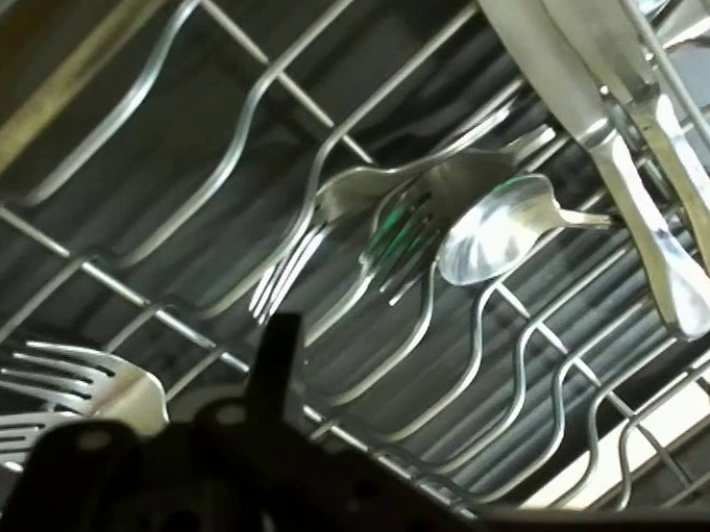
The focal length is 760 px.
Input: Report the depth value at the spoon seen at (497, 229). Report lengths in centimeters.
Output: The depth is 25.5cm.
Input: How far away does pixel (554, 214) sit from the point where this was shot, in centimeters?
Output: The camera is 27.5cm from pixel (554, 214).
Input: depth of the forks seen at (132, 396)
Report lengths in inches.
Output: About 10.8in.
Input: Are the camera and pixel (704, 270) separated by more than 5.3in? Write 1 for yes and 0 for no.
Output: 1
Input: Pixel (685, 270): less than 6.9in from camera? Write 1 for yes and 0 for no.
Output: 0
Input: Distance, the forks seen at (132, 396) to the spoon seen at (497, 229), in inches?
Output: I'd say 5.6in.
